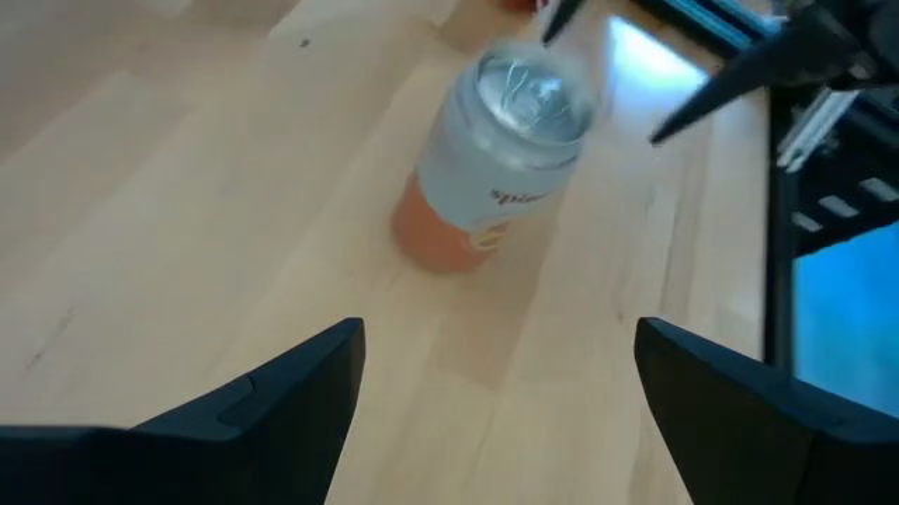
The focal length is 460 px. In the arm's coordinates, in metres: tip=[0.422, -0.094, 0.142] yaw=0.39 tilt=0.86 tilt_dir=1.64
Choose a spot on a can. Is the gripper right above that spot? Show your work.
Can: pixel (513, 121)
Where the gripper would land: (375, 412)
Offset right in the image ≈ 0.024 m
Offset up in the image ≈ 0.098 m
Image right, in the arm's axes = (cos(yaw), sin(yaw)) = (cos(0.39), sin(0.39)) = (0.925, 0.380)
Image up, in the arm's axes = (-sin(yaw), cos(yaw)) = (-0.380, 0.925)
Move = offset right · image right + offset up · image up = 0.024 · (0.925, 0.380) + 0.098 · (-0.380, 0.925) = (-0.015, 0.100) m
Target = tip + move = (0.422, -0.094) + (-0.015, 0.100) = (0.407, 0.006) m
Distance to move = √((-0.015)² + 0.100²) = 0.101 m
Lined up (within 0.02 m)? 0.101 ≥ 0.02, so no
